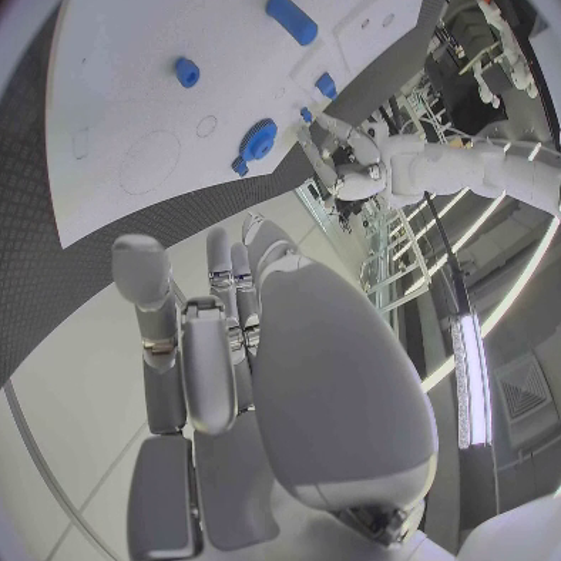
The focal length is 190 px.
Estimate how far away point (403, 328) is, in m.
2.824
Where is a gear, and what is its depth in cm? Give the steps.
Pixel: (257, 140)
Opposite edges: (242, 157), (273, 126)
Span in the image = √((273 − 242)² + (157 − 126)²) = 44 px
Physical span ≈ 5.3 cm
Distance from the camera = focal length × physical span / span in the image = 190 × 5.3 / 44 = 22.9 cm
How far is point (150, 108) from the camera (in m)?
0.091
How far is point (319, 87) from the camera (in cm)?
19.3
